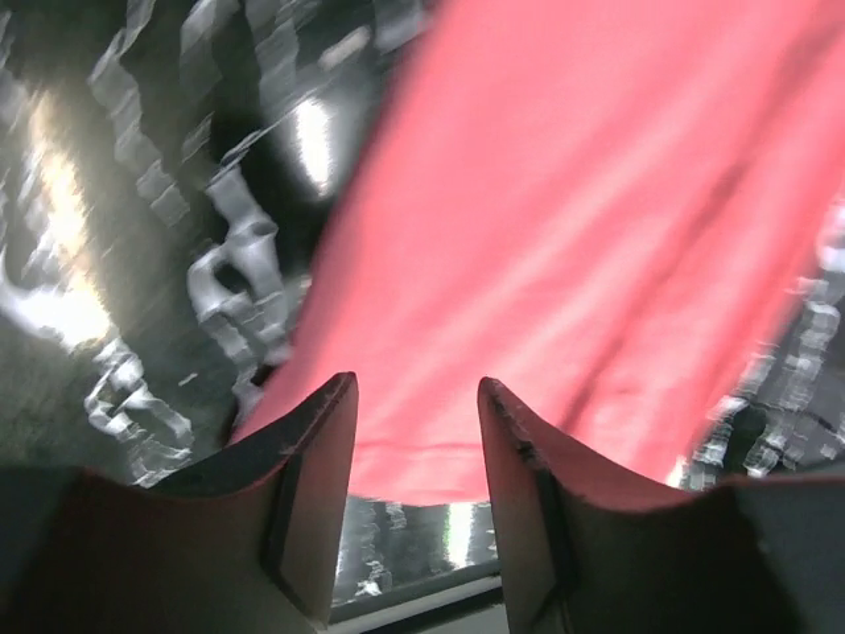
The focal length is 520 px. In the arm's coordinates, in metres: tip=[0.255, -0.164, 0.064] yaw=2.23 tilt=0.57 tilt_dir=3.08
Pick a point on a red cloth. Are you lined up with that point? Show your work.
Red cloth: pixel (578, 218)
Spot straight below the gripper: (360, 311)
Gap right in the picture ≈ 0.095 m
Gap up in the picture ≈ 0.029 m
Picture right, in the arm's axes = (cos(yaw), sin(yaw)) = (cos(2.23), sin(2.23)) = (-0.612, 0.790)
Picture up, in the arm's axes = (-sin(yaw), cos(yaw)) = (-0.790, -0.612)
Move = gap right · picture right + gap up · picture up = 0.095 · (-0.612, 0.790) + 0.029 · (-0.790, -0.612) = (-0.081, 0.057) m
Goal = tip + move = (0.255, -0.164) + (-0.081, 0.057) = (0.174, -0.107) m
Distance to move = √((-0.081)² + 0.057²) = 0.099 m
Lined up (within 0.02 m)? 0.099 ≥ 0.02, so no
